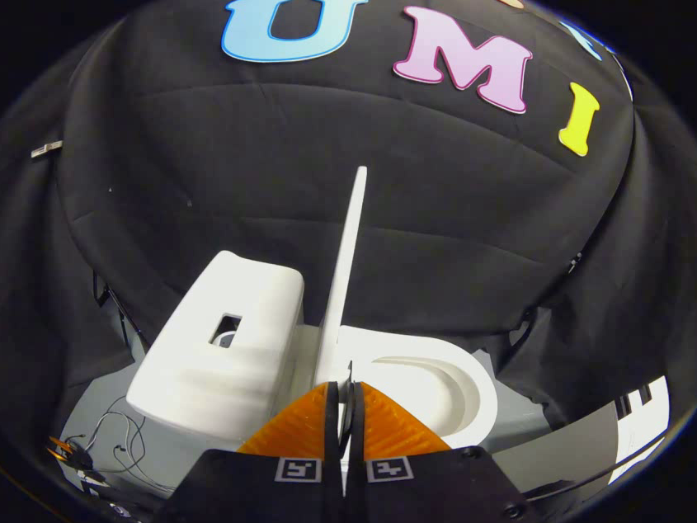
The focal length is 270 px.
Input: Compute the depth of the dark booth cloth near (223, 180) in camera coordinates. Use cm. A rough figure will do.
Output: About 60 cm from the camera.
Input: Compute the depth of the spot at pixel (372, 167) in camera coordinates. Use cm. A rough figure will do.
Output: About 61 cm from the camera.
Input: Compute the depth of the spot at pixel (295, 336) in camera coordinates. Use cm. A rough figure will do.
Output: About 45 cm from the camera.
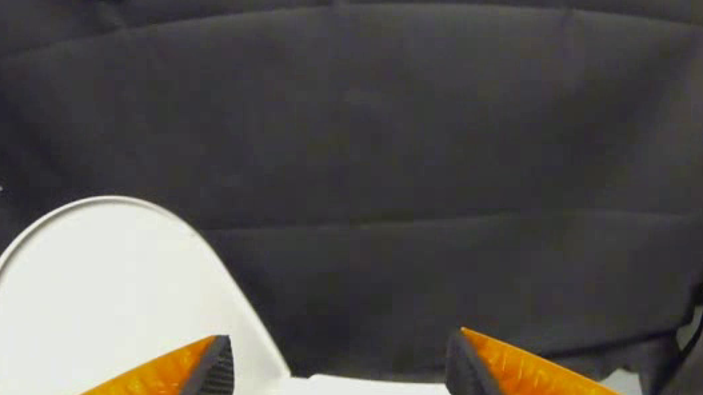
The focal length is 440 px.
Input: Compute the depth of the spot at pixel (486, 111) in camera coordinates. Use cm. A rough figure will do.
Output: About 61 cm from the camera.
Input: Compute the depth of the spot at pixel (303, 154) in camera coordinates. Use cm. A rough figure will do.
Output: About 66 cm from the camera.
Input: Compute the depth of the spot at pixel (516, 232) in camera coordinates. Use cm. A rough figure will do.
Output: About 72 cm from the camera.
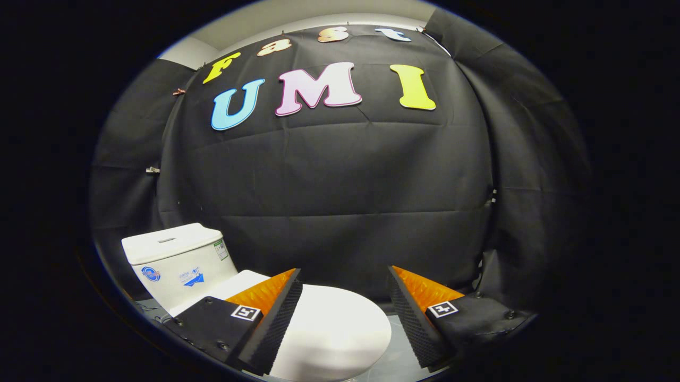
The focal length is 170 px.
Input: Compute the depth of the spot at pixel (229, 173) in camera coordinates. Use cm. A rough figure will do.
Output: About 64 cm from the camera.
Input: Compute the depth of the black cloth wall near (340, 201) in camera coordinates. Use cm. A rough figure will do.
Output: About 62 cm from the camera.
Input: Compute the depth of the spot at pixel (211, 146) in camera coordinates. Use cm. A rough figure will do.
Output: About 64 cm from the camera.
